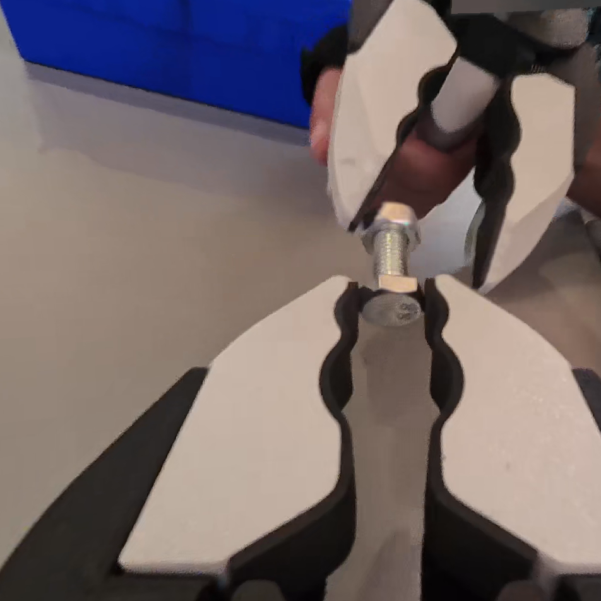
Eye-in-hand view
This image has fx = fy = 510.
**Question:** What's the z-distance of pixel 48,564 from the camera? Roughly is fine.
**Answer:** 0.07 m

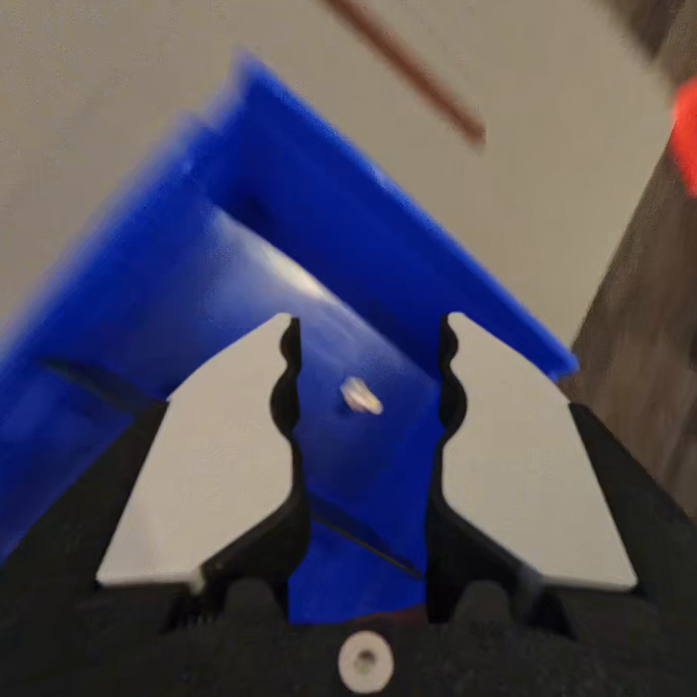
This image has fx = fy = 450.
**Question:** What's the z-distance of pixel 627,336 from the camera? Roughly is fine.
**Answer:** 1.34 m

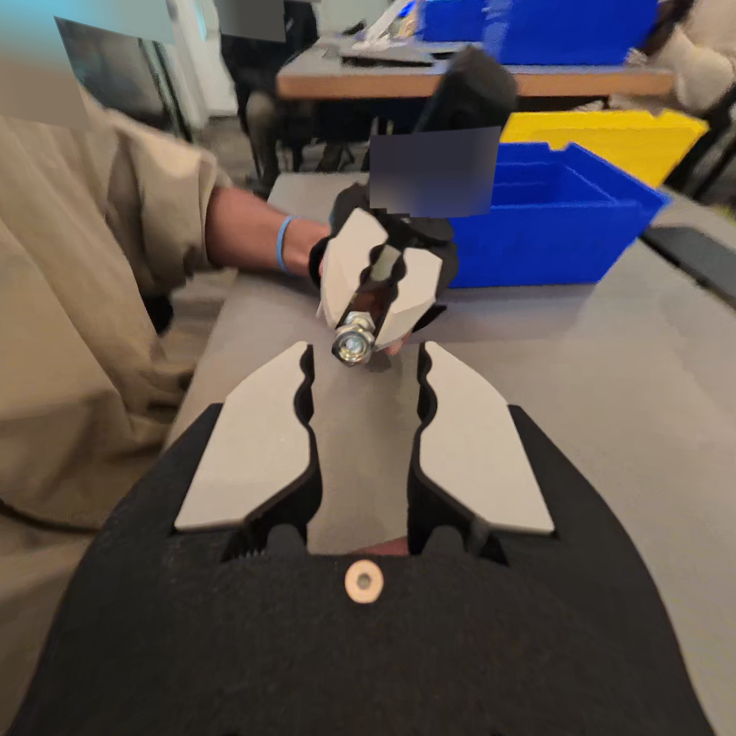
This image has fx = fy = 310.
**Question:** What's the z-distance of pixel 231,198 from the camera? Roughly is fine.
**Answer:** 0.38 m

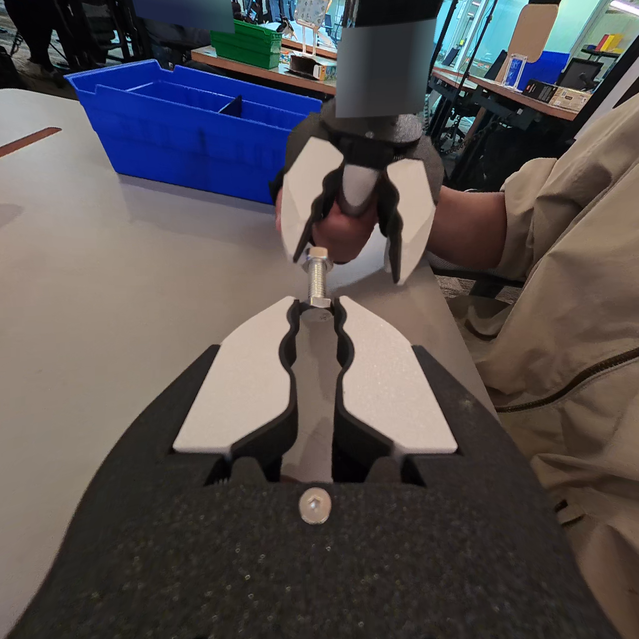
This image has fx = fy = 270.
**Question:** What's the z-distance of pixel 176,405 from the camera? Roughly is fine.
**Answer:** 0.07 m

